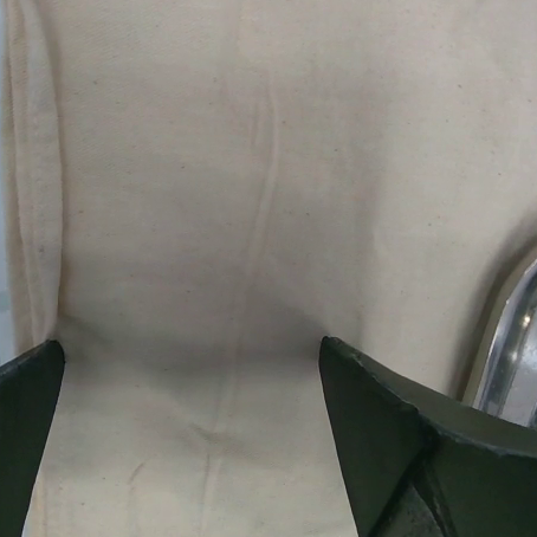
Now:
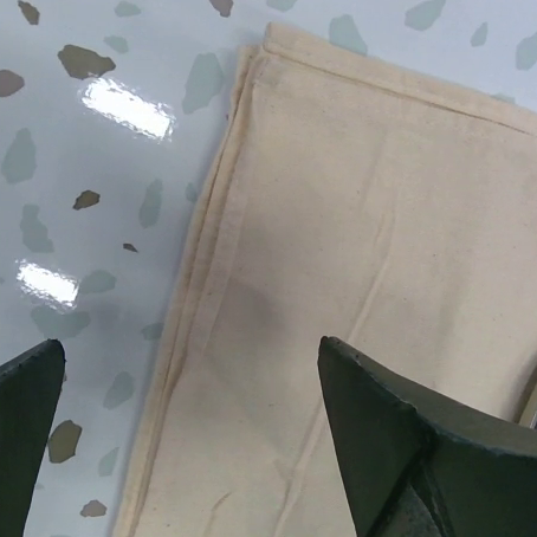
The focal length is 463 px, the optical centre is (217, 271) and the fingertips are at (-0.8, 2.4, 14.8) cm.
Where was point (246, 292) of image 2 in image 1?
[99, 240]
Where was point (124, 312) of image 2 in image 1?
out of view
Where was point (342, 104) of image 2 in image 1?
out of view
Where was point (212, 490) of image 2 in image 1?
[122, 462]
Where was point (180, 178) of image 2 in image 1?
out of view
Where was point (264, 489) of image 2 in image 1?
[182, 455]
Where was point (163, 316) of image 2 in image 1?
[9, 281]
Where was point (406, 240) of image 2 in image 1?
[294, 136]
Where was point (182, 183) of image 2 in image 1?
out of view
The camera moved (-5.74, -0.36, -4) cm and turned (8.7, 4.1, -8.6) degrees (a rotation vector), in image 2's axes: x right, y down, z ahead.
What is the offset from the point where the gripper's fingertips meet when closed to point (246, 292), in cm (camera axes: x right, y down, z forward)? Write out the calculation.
Same point in image 1: (99, 240)
Lens distortion: small
Corrected for the turn = (99, 240) rotated by (-8.7, -4.1, 8.6) degrees = (64, 290)
Parallax in x = 64 − 246 = -182 px
Pixels from centre = 64 − 217 = -153 px
Depth = (focal length × move right − pixels from centre × move ahead) ÷ parallax = (463 × (-5.74) − (-153) × (-4)) ÷ (-182) = (-2657.62 − 612) ÷ (-182) = -3269.62 ÷ (-182) = 18.0 cm
Right of the camera = (x − centre x) × depth ÷ focal length = (246 − 217) × 18.0 ÷ 463 = 1.1 cm
Down from the camera = (y − centre y) × depth ÷ focal length = (292 − 271) × 18.0 ÷ 463 = 0.8 cm
From the fingertips = (right, down, depth) − fingertips = (1.1, 0.8, 18.0) − (-0.8, 2.4, 14.8) = (1.9, -1.6, 3.2) cm
If I closed now, would that point be between the fingertips? no
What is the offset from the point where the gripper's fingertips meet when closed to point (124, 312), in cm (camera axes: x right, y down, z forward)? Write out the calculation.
Same point in image 1: out of view, so can't triangulate
Depth ≈ 17.9 cm
Right of the camera = (x − centre x) × depth ÷ focal length = (124 − 217) × 17.9 ÷ 463 = -3.6 cm
Down from the camera = (y − centre y) × depth ÷ focal length = (312 − 271) × 17.9 ÷ 463 = 1.6 cm
From the fingertips = (right, down, depth) − fingertips = (-3.6, 1.6, 17.9) − (-0.8, 2.4, 14.8) = (-2.8, -0.8, 3.1) cm
If I closed now, would that point be between the fingertips? no
